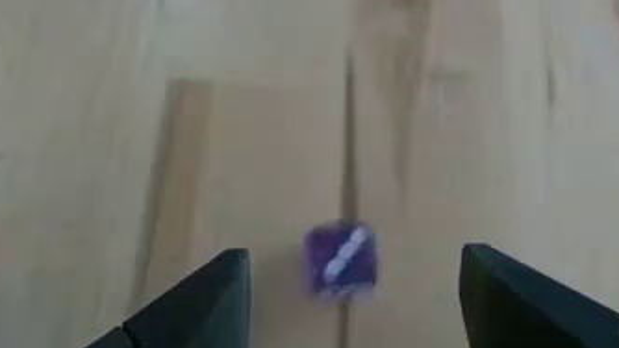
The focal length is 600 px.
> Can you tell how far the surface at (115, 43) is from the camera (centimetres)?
I'd say 14.7 centimetres.
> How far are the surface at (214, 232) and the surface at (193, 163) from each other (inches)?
My estimate is 0.7 inches.
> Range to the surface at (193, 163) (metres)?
Depth: 0.138 metres.
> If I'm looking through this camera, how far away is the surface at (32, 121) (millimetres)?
It's about 136 millimetres away.
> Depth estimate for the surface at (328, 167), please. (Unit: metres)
The camera is 0.143 metres from the surface at (328, 167).
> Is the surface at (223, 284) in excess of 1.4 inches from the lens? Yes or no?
yes
